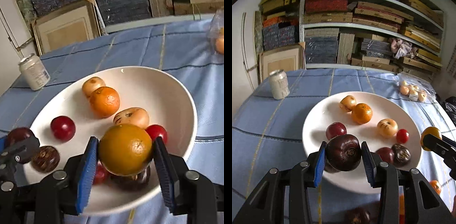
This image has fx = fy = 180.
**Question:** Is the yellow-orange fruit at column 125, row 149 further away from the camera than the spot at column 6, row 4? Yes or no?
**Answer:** no

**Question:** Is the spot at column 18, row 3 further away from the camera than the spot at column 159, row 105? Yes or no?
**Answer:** yes

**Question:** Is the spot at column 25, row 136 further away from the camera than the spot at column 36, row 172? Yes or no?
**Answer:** no

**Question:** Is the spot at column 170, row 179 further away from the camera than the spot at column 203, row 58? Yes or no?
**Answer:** no

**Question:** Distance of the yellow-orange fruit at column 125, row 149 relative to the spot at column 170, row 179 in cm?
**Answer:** Looks like 3.7 cm.

